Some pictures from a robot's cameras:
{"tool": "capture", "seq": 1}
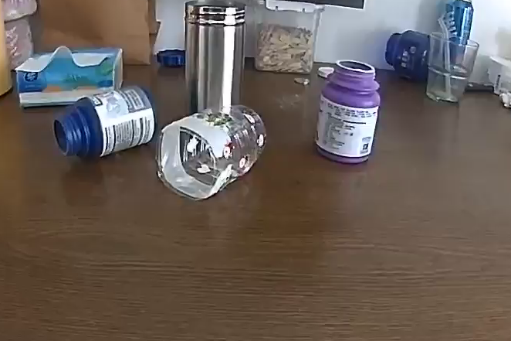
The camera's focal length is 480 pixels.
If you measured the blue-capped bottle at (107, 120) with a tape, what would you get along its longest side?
It's 4.2 in long.
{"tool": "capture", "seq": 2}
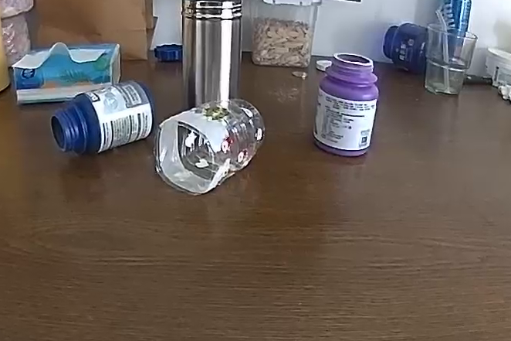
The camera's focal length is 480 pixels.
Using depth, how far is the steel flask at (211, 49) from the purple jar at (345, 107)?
5.9 in
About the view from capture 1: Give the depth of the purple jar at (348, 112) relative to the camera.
Approximately 17.9 in.
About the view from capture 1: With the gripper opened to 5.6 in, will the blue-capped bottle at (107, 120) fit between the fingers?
Yes
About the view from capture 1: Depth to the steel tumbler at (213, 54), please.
18.4 in.
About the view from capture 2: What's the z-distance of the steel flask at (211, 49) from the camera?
About 18.2 in from the camera.
